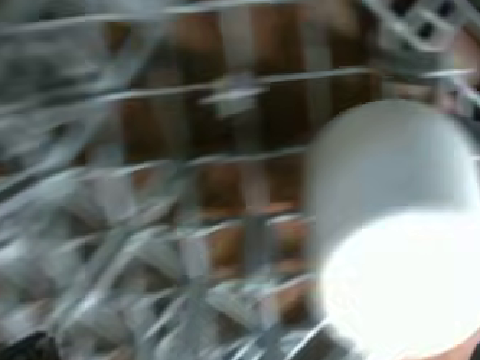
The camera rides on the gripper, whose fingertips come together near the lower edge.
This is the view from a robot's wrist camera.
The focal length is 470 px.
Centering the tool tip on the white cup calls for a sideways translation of forty millimetres right.
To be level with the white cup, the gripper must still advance fifty-four millimetres.
